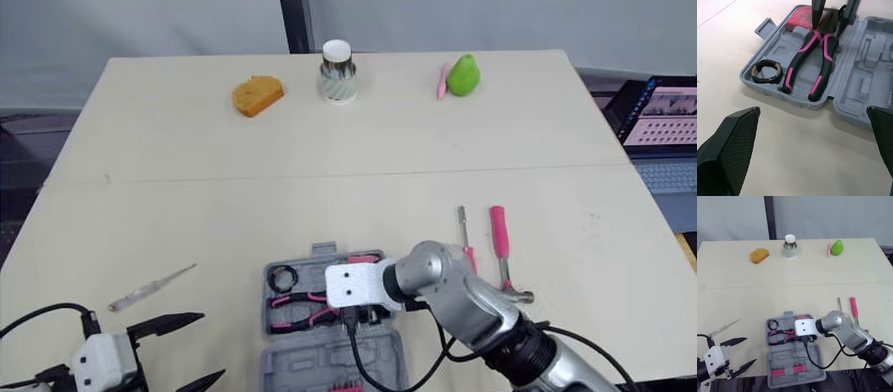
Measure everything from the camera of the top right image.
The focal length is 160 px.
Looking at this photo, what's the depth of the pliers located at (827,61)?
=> About 210 millimeters.
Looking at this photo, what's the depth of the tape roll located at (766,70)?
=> About 235 millimeters.
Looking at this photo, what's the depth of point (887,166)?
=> About 76 millimeters.
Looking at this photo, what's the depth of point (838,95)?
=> About 190 millimeters.
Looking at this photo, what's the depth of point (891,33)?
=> About 256 millimeters.
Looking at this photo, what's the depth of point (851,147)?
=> About 166 millimeters.
